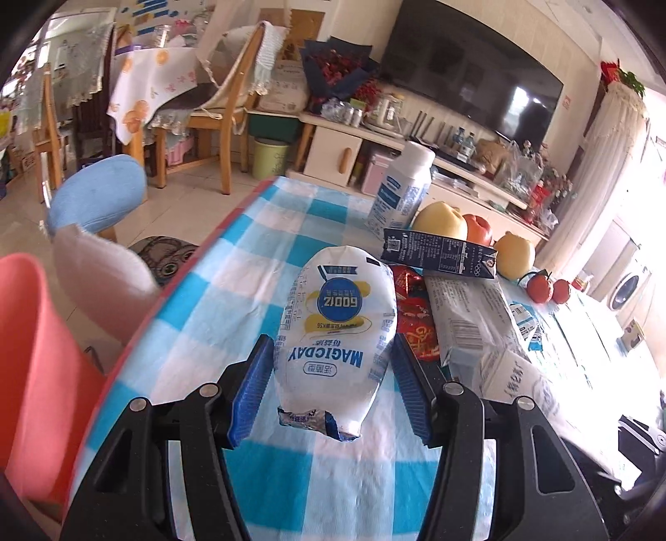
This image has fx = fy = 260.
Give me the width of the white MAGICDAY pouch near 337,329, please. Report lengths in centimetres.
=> 5.4 centimetres
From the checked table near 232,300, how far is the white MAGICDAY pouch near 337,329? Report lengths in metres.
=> 0.125 metres
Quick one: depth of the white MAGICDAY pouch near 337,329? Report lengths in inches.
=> 4.3 inches
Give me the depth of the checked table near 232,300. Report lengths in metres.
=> 0.201 metres
